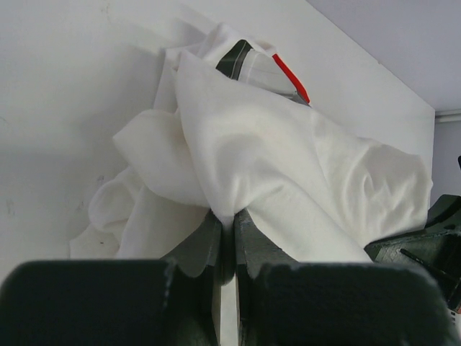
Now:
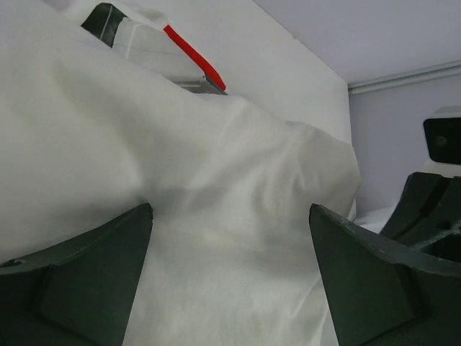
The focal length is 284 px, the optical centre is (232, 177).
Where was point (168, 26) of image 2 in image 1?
[275, 54]
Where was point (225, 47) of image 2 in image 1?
[313, 69]
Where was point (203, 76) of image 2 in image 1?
[295, 90]
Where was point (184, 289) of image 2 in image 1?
hidden
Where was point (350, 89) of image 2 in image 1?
[438, 116]
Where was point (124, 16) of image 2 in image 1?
[251, 48]
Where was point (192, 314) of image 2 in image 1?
hidden
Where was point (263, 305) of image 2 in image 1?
hidden
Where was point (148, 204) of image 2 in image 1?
moved
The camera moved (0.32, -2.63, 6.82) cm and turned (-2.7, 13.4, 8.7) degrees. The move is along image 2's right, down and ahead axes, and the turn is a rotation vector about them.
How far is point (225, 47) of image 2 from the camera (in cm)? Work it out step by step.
Same point in image 1: (313, 69)
Lens distortion: small
With the camera's turn undone = (313, 69) rotated by (2.7, -13.4, -8.7) degrees = (228, 51)
Disparity in y = 51 − 47 = 4 px, too small to triangulate
Depth ≈ 29.1 cm
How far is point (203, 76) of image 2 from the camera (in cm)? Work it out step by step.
Same point in image 1: (295, 90)
Lens distortion: small
With the camera's turn undone = (295, 90) rotated by (2.7, -13.4, -8.7) degrees = (214, 73)
Disparity in x = 214 − 203 = 11 px
Pixels from centre = 214 − 232 = -18 px
Depth = (focal length × move right − pixels from centre × move ahead) / disparity = (284 × 0.32 − (-18) × 6.82) / 11 = (90.88 − (-122.76)) / 11 = 213.64 / 11 = 19.4 cm
